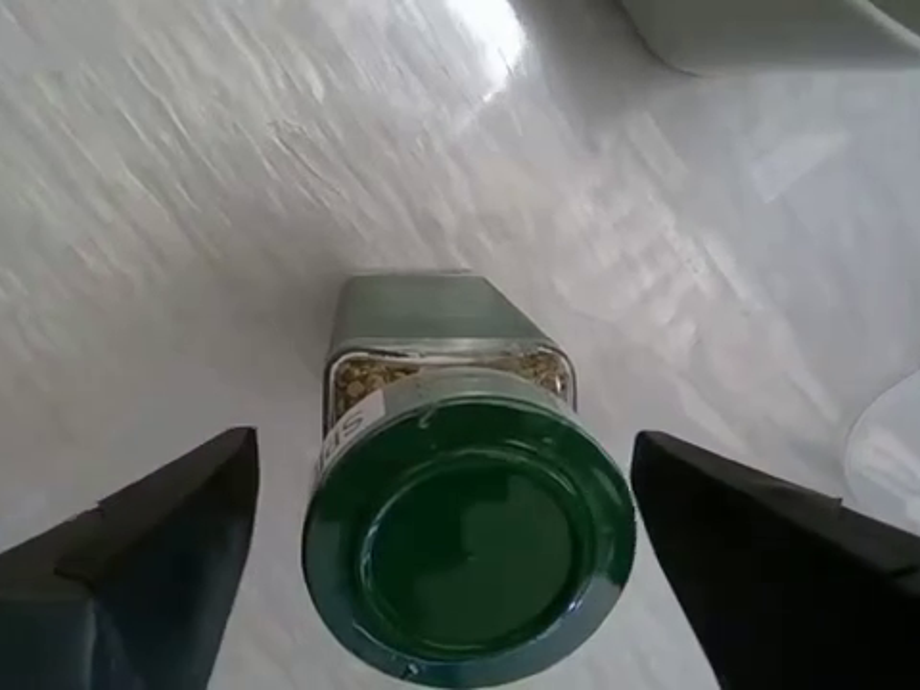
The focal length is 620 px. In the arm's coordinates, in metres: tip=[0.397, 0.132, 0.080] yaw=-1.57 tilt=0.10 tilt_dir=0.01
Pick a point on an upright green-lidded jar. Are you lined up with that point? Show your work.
Upright green-lidded jar: pixel (460, 482)
Where the gripper would land: (448, 452)
Error right in the picture ~ -0.001 m
Error up in the picture ~ 0.009 m (measured parallel to the ground, though from here the point appears below the landing spot)
Picture right, in the arm's axes = (cos(yaw), sin(yaw)) = (cos(-1.57), sin(-1.57)) = (0.001, -1.000)
Picture up, in the arm's axes = (-sin(yaw), cos(yaw)) = (1.000, 0.001)
Move = error right * picture right + error up * picture up = -0.001 * (0.001, -1.000) + 0.009 * (1.000, 0.001) = (0.009, 0.001) m
New position = tip + move = (0.397, 0.132) + (0.009, 0.001) = (0.406, 0.133) m
Distance to move = sqrt(0.009**2 + 0.001**2) = 0.009 m
Lined up (within 0.02 m)? 0.009 < 0.02, so yes
